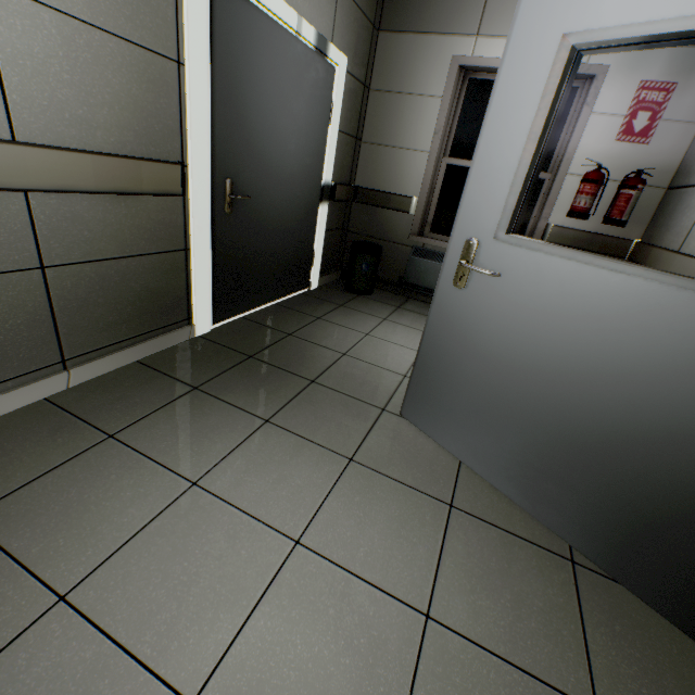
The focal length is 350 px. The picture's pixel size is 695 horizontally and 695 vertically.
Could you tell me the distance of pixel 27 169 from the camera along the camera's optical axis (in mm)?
1380

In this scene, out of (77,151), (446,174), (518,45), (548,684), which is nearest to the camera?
(548,684)

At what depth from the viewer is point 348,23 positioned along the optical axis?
307 cm

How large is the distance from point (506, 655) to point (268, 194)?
9.90ft

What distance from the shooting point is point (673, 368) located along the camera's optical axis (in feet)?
3.63

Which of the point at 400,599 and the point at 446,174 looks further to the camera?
the point at 446,174

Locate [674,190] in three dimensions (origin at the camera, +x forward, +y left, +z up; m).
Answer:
(2.93, -2.76, 1.32)

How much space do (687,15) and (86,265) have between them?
2436 mm

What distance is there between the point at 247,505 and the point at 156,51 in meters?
2.19

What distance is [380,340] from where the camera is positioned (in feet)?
10.1

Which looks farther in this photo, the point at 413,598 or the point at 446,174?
the point at 446,174

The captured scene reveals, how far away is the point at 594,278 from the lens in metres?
1.22

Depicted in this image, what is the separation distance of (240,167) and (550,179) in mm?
3011

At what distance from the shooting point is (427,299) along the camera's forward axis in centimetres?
430

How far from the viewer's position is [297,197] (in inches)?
125

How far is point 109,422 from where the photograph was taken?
5.48ft

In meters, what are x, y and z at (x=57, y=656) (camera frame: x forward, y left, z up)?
(0.91, 0.76, -0.81)

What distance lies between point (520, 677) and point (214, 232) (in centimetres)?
268

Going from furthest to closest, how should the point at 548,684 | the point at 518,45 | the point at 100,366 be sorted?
the point at 100,366 → the point at 518,45 → the point at 548,684

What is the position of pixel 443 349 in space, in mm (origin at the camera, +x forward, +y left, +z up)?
(1757, -486, -8)

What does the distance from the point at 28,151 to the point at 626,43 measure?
215 centimetres

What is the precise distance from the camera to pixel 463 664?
1.04 metres

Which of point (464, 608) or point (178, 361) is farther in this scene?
point (178, 361)
